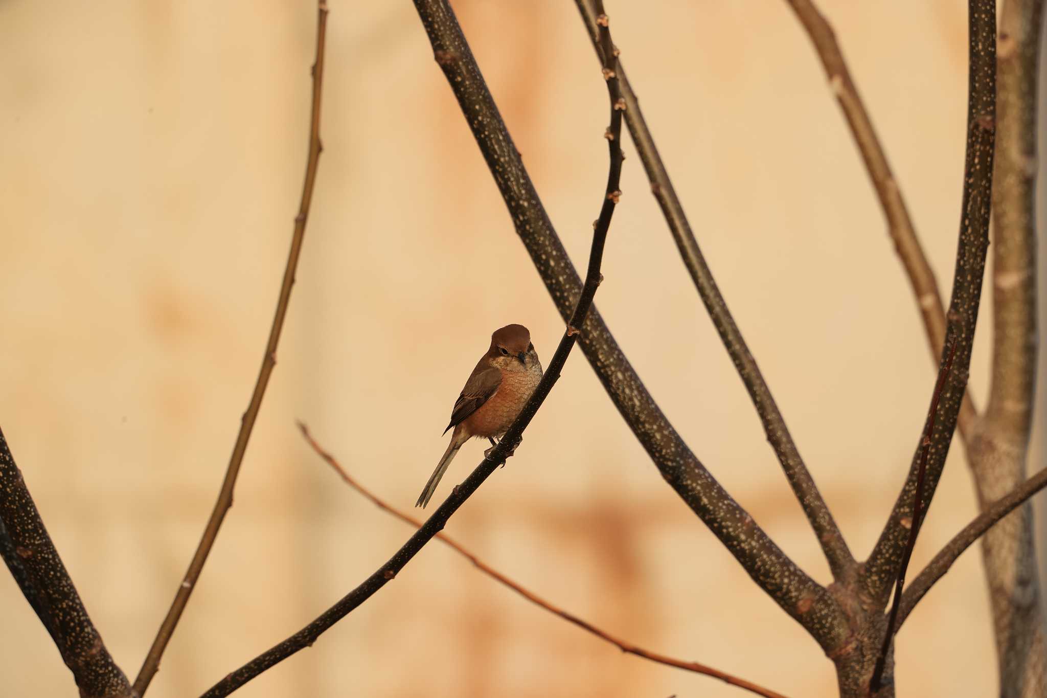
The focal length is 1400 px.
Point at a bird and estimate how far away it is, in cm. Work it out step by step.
Pixel: (490, 396)
Edges: (423, 507), (530, 333)
Apparent size = √((530 − 423)² + (507 − 333)²) = 204 px
Real size ≈ 16.5 cm
Depth = focal length × real size / apparent size = 1400 × 16.5 / 204 = 113.2 cm
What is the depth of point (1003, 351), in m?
1.52
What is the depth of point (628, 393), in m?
1.17
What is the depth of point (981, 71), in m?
1.14
